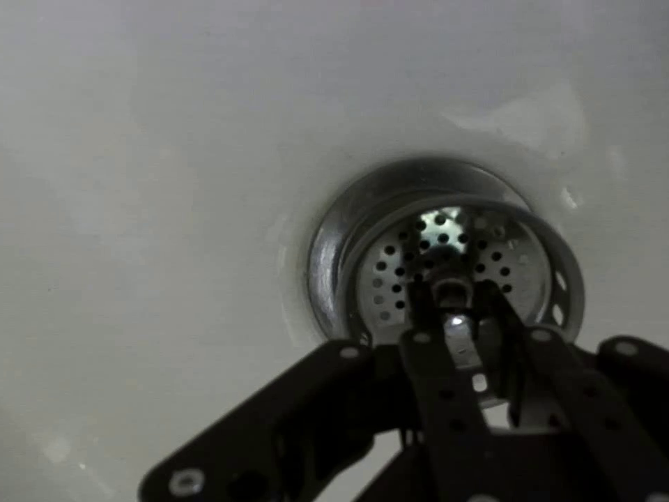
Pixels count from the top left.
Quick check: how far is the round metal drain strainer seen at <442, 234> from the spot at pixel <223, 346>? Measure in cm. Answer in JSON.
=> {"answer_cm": 12.9}
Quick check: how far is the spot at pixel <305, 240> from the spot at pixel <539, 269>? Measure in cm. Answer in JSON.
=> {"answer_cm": 10.3}
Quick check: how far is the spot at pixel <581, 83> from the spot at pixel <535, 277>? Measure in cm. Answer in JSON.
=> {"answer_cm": 8.9}
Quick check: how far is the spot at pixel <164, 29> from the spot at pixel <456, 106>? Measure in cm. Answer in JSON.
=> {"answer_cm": 12.3}
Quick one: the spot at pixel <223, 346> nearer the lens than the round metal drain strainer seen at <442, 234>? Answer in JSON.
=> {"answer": false}
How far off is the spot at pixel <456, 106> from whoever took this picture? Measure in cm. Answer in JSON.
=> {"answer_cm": 21.3}
